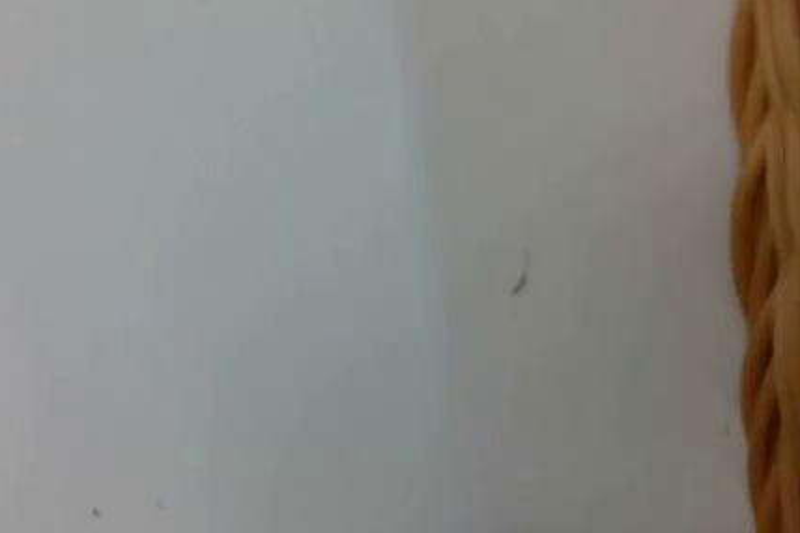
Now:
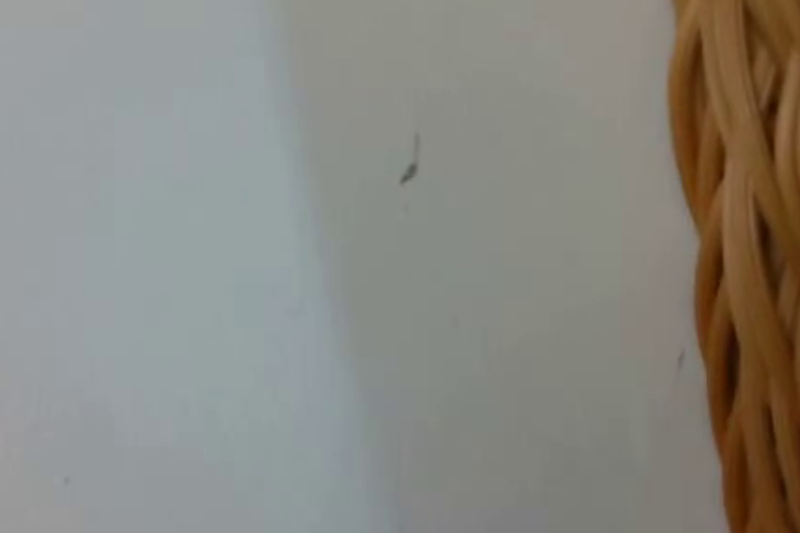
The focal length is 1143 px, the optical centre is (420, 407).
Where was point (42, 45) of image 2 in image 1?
[234, 189]
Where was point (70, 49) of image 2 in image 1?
[256, 192]
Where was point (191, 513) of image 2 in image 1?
out of view
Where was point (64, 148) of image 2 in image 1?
[250, 277]
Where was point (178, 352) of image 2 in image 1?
[338, 446]
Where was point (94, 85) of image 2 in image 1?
[274, 221]
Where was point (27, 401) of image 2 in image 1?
[219, 492]
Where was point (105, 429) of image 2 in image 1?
[280, 513]
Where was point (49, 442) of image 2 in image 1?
[236, 526]
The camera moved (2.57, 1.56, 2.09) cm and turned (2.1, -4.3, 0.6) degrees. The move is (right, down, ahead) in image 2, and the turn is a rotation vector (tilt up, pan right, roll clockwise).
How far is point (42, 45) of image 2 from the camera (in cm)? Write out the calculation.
In image 1: (234, 189)
Lens distortion: small
Without the rotation = (234, 189) rotated by (-2.1, 4.3, -0.6) degrees = (320, 235)
Shift in x = 320 − 42 = 278 px
Pixels from centre = 320 − 420 = -100 px
Depth = (focal length × move right − pixels from centre × move ahead) ÷ shift = (1143 × 2.57 − (-100) × 2.09) ÷ 278 = (2937.51 − (-209)) ÷ 278 = 3146.51 ÷ 278 = 11.3 cm
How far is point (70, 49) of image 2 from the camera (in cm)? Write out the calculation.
In image 1: (256, 192)
Lens distortion: small
Without the rotation = (256, 192) rotated by (-2.1, 4.3, -0.6) degrees = (342, 238)
Shift in x = 342 − 70 = 272 px
Pixels from centre = 342 − 420 = -78 px
Depth = (focal length × move right − pixels from centre × move ahead) ÷ shift = (1143 × 2.57 − (-78) × 2.09) ÷ 272 = (2937.51 − (-163.02)) ÷ 272 = 3100.53 ÷ 272 = 11.4 cm
